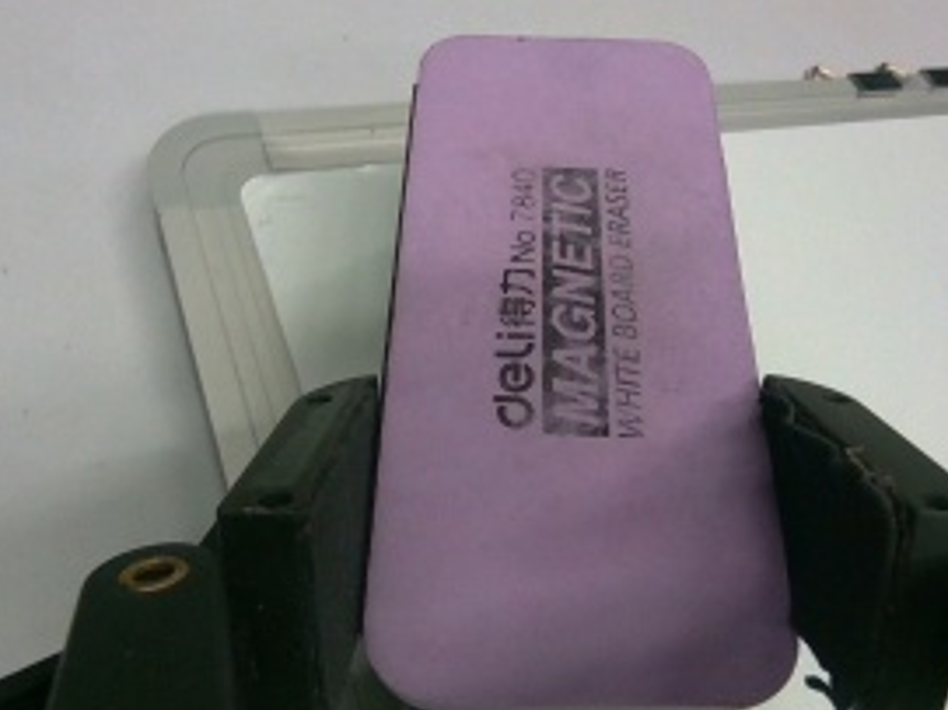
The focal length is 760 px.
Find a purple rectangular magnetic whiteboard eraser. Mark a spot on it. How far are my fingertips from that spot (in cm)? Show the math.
Where the fingertips would meet: at (561, 460), depth ≈ 11.4 cm
Purple rectangular magnetic whiteboard eraser: at (582, 592), depth ≈ 8.5 cm
Forward = object depth − fingertip depth = 8.5 − 11.4 = -2.9 cm
Right of the fingertips ≈ 0.0 cm
Down from the fingertips ≈ 1.3 cm
Total distance = √(forward² + right² + down²) = √((-2.9)² + 0.0² + 1.3²) = 3.2 cm
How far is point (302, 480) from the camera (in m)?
0.07
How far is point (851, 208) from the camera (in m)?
0.21
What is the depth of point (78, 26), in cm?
18.4
